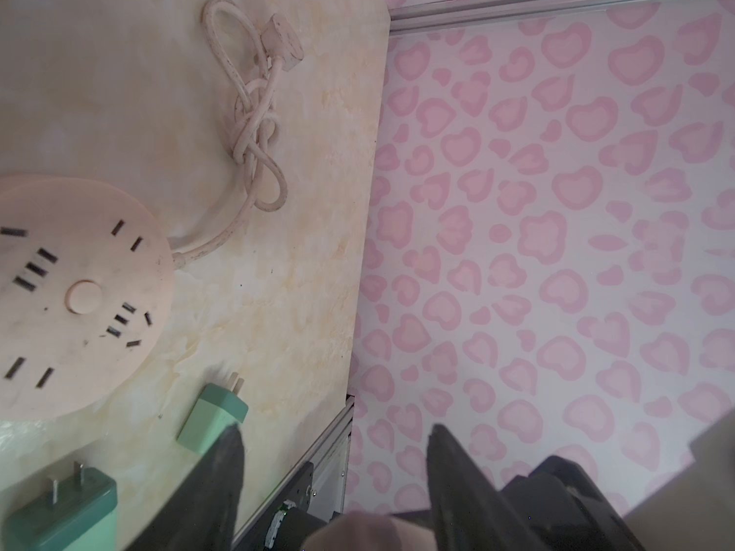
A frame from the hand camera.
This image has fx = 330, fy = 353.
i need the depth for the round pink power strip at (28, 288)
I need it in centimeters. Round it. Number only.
13

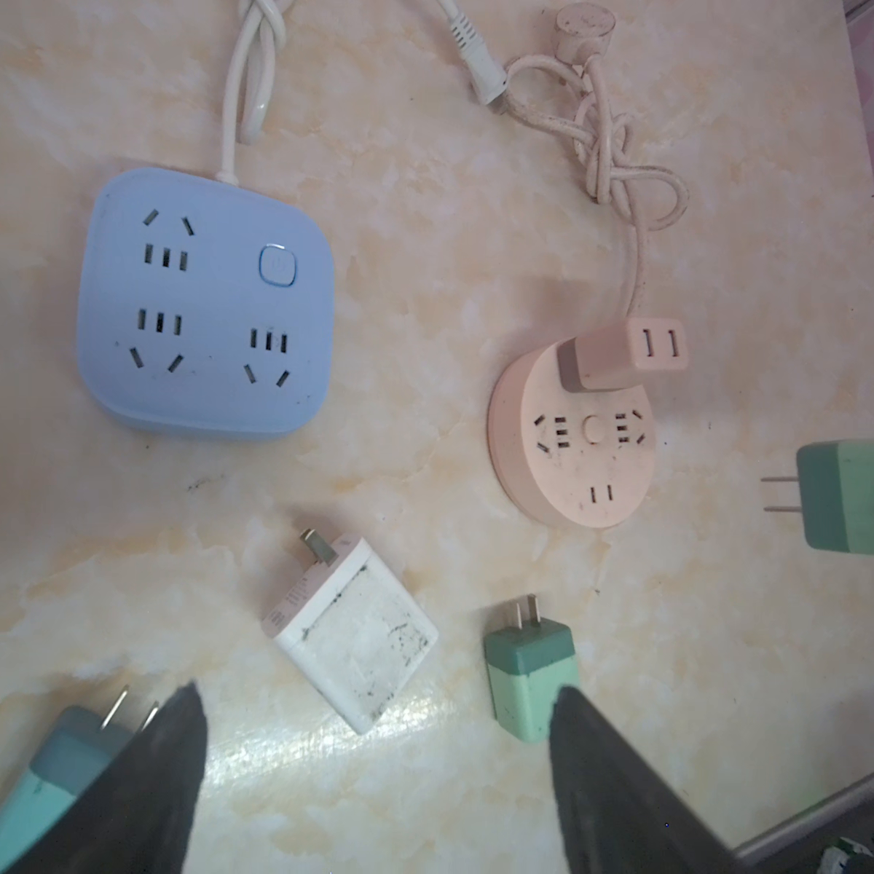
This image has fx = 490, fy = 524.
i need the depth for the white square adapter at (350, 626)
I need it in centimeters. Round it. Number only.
20

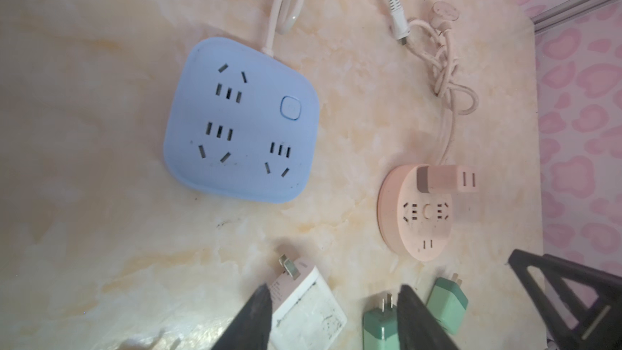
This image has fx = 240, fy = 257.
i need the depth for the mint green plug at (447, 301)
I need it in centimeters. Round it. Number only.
29

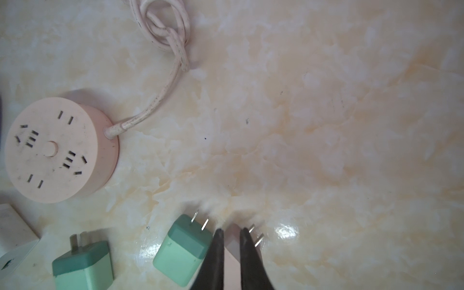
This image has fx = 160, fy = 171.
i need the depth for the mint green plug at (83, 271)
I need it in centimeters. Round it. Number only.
16

